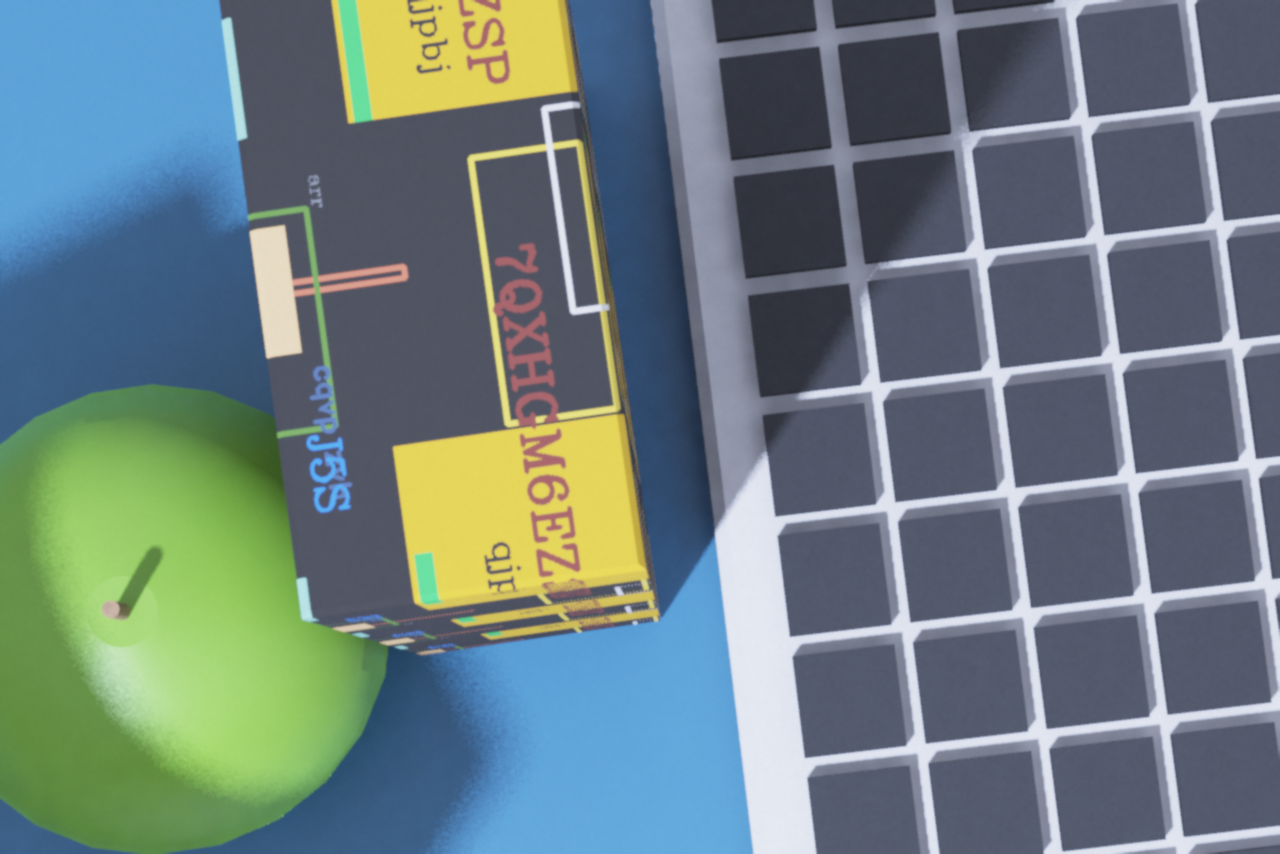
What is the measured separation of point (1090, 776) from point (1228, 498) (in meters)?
0.048

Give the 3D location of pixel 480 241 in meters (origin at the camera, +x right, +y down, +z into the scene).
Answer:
(-0.018, -0.021, 0.395)

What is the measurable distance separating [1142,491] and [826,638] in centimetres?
5.4

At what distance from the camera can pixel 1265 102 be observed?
558 millimetres

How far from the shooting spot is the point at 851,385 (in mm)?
553

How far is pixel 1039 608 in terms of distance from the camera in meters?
0.552

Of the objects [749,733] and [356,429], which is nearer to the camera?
[356,429]

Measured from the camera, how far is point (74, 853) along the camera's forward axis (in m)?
0.565

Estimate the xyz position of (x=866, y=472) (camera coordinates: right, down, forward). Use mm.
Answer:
(35, 7, 551)

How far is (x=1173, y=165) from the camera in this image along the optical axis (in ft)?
1.820

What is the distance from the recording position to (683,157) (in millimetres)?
559

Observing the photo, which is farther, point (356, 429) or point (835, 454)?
point (835, 454)

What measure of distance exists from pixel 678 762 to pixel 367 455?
182 mm

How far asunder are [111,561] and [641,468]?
0.101m

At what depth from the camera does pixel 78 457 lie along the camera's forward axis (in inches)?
20.16

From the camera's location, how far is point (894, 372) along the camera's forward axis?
55.2 centimetres

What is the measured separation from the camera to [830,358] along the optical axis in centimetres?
55.3

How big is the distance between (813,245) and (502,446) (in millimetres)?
170

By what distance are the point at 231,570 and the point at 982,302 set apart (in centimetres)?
13.0

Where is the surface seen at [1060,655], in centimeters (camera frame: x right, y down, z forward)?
(6.5, 3.6, 54.8)
